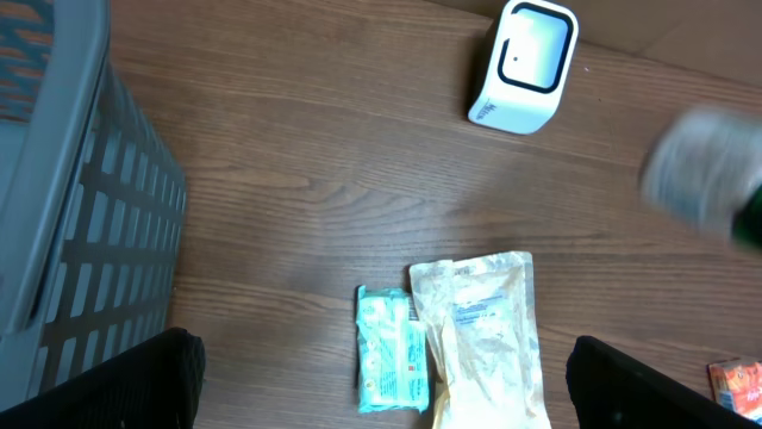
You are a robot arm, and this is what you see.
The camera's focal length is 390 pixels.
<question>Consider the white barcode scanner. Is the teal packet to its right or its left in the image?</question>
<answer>Left.</answer>
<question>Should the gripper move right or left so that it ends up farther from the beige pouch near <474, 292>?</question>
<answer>Left.</answer>
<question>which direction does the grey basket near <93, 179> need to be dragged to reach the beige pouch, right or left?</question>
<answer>Right.</answer>
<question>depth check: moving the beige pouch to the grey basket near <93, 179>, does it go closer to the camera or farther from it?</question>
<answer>Closer.</answer>
